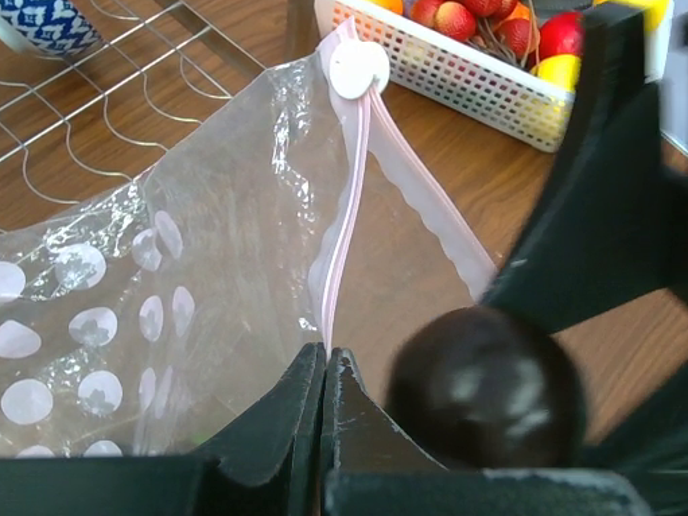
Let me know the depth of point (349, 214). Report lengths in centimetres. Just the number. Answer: 14.8
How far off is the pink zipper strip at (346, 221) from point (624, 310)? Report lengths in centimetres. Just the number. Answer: 43.7
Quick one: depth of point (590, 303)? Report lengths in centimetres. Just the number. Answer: 17.8
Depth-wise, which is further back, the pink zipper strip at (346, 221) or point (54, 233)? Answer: point (54, 233)
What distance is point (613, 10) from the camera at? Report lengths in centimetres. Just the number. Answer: 13.2
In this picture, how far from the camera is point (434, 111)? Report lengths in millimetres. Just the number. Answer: 550
